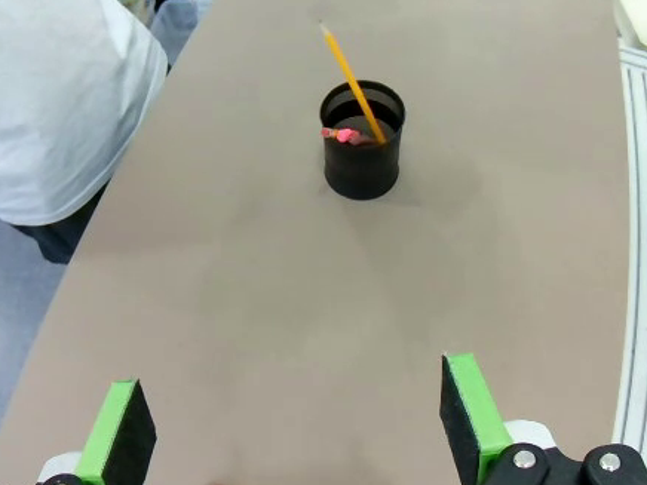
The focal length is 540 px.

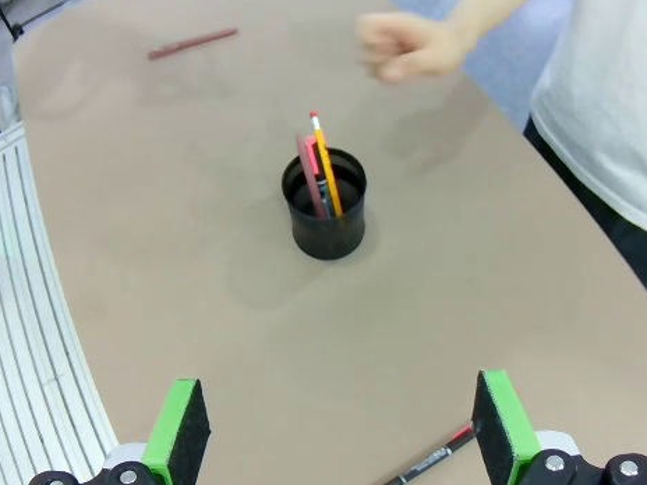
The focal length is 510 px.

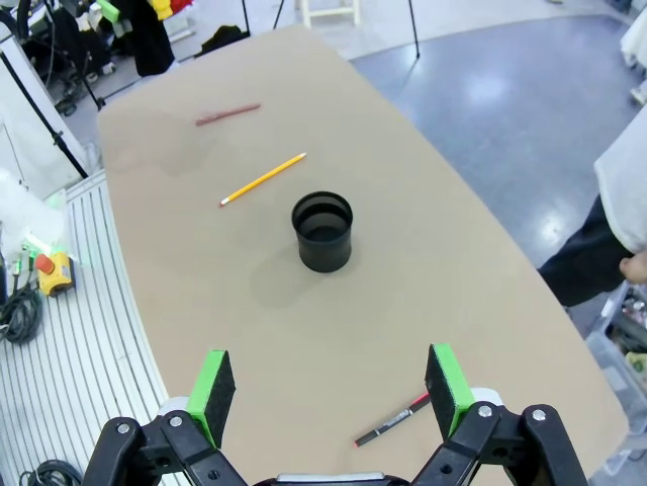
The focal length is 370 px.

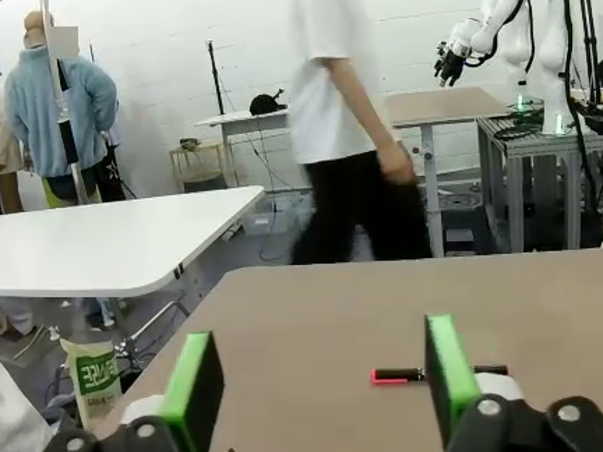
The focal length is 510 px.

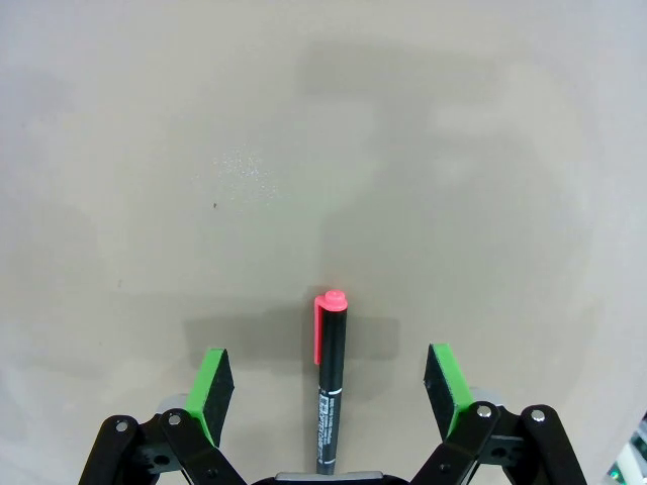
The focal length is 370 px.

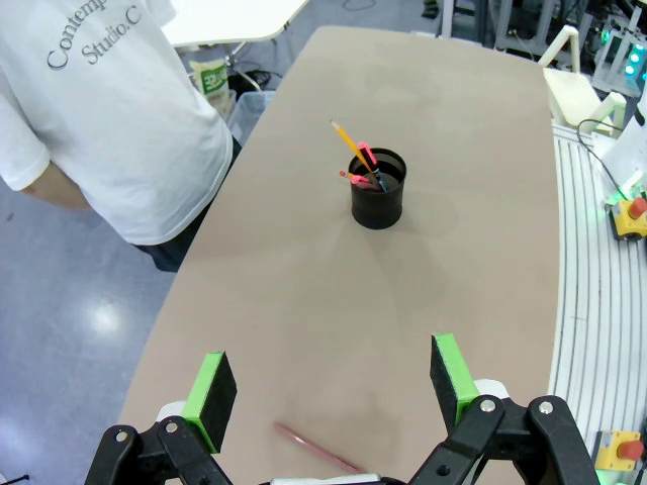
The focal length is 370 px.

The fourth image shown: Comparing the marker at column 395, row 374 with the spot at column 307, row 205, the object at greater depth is the spot at column 307, row 205.
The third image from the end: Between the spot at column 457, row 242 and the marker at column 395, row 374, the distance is 91 in.
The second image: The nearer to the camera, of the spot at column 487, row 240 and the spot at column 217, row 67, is the spot at column 487, row 240.
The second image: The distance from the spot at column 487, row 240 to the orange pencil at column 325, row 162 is 8 in.
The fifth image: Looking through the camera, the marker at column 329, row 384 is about 6 in away.
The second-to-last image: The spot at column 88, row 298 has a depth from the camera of 6 in.
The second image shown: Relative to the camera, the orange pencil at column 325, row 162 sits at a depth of 19 in.
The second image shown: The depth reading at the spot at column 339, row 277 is 22 in.
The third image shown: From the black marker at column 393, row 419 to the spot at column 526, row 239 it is 58 in.
